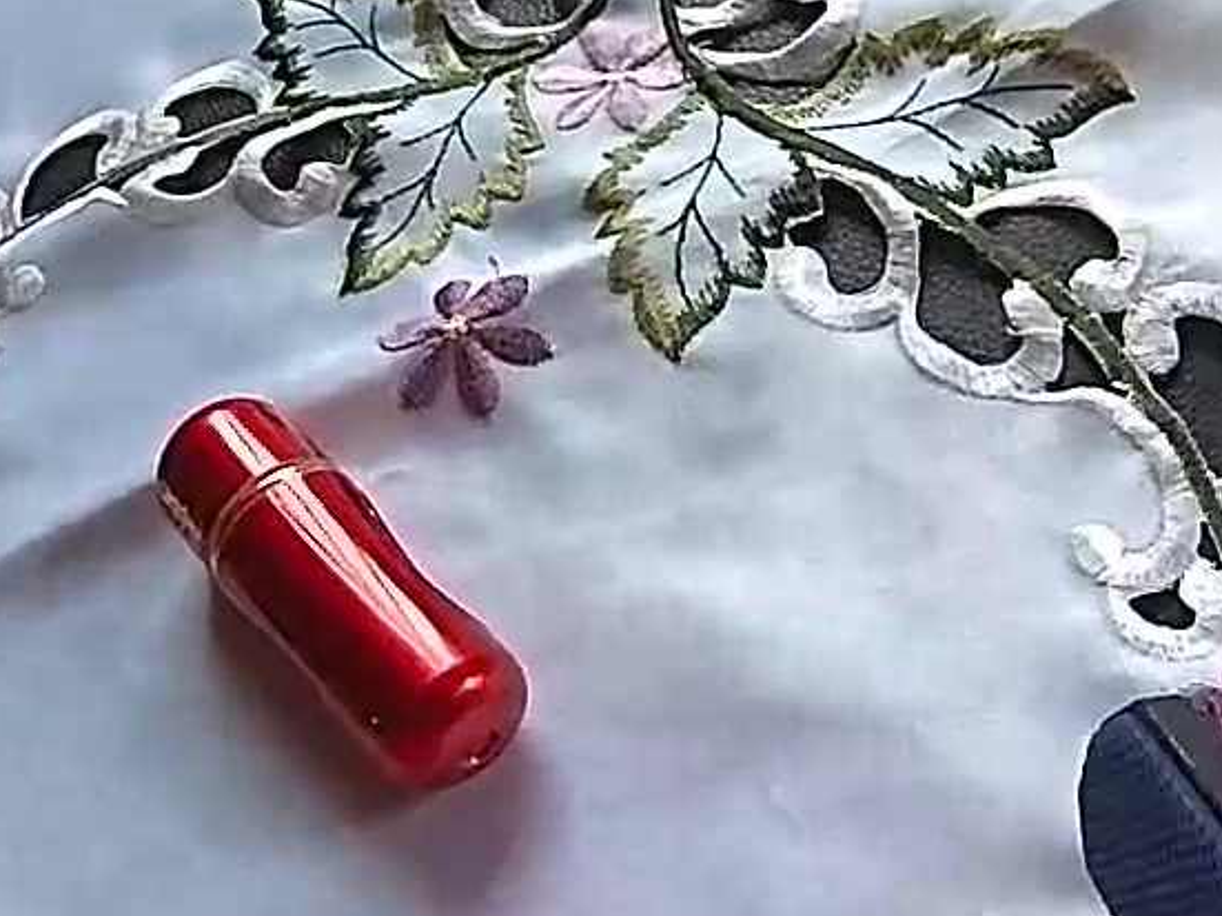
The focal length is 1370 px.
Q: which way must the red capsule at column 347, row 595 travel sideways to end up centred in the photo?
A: right
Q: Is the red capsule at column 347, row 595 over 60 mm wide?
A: no
